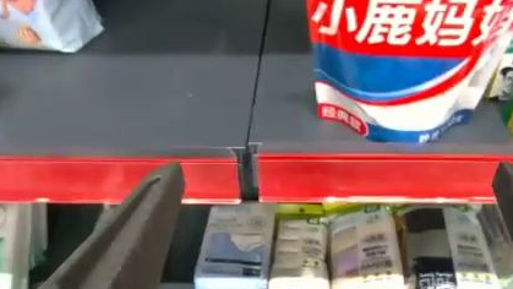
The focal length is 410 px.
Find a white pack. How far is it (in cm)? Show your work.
Position in the image: (365, 261)
Opposite edges: (329, 258), (400, 258)
Span in pixels = 400 − 329 = 71 px
Real span ≈ 12.0 cm
Depth = focal length × real span ÷ span in pixels = 410 × 12.0 ÷ 71 = 69.3 cm
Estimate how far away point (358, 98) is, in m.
0.285
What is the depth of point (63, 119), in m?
0.338
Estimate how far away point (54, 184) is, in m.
0.312
